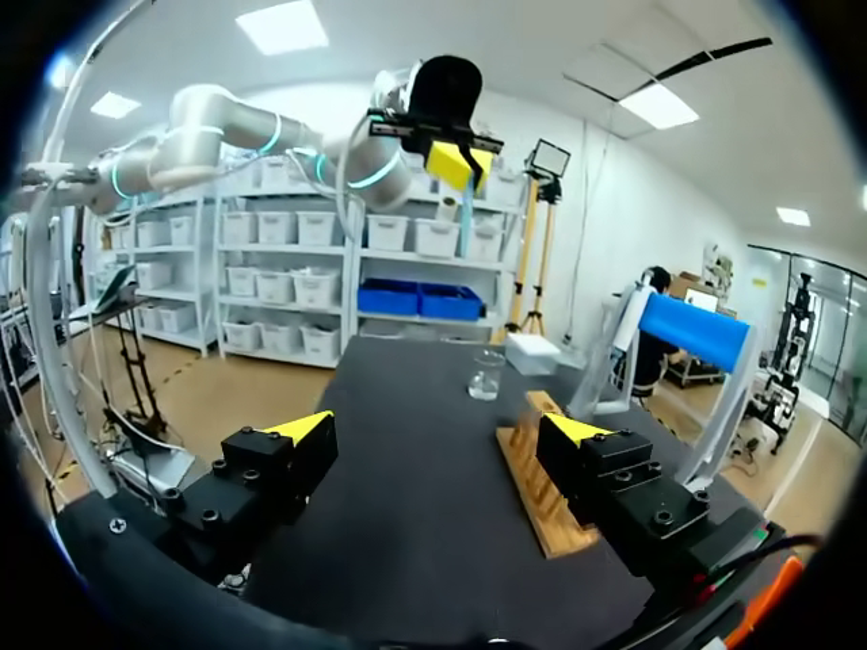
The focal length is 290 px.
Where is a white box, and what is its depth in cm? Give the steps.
Position in the image: (386, 229)
Opposite edges: (369, 231), (406, 233)
Size in the image = √((406 − 369)² + (233 − 231)²) = 37 px
Real size ≈ 25.2 cm
Distance from the camera = focal length × real size / size in the image = 290 × 25.2 / 37 = 197.5 cm
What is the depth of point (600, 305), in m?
2.699
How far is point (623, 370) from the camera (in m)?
1.529
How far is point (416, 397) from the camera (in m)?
0.536
